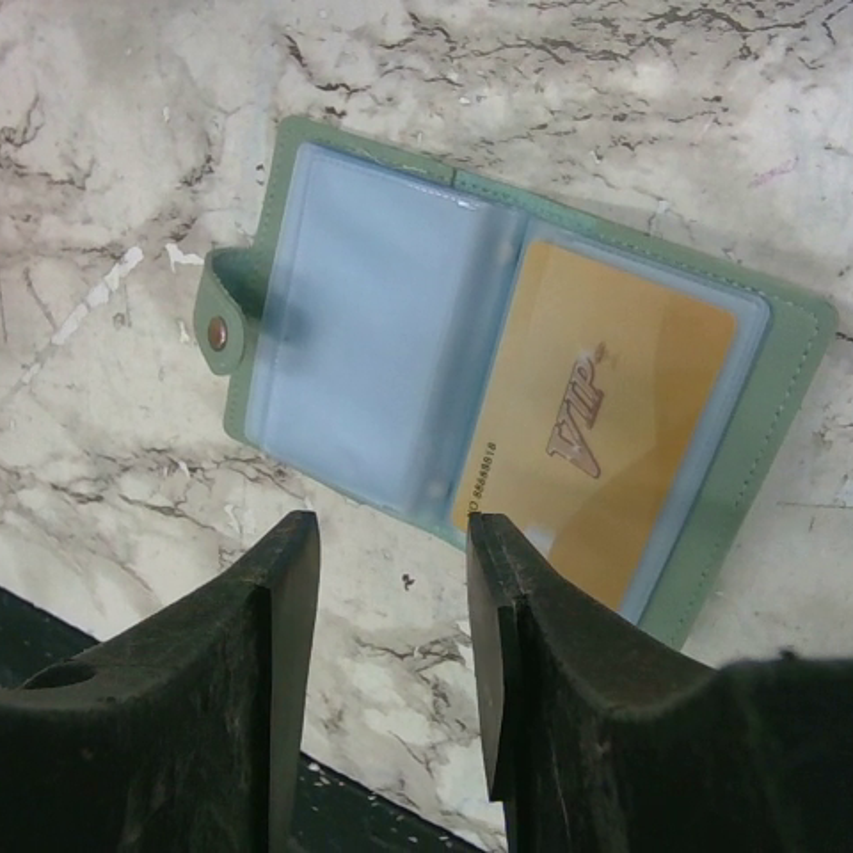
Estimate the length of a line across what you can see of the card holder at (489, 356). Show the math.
Physical size ≈ 9.9 cm
Edges: (416, 523), (561, 206)
Size in the image = √((561 - 416)² + (523 - 206)²) = 349 px
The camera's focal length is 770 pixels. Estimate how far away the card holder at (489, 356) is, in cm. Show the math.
Depth = focal length × physical size / size in the image = 770 × 9.9 / 349 = 21.8 cm
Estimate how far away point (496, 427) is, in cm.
20.8
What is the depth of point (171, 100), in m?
0.241
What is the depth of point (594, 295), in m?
0.182
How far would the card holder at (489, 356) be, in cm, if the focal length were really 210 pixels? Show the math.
Depth = focal length × physical size / size in the image = 210 × 9.9 / 349 = 6.0 cm
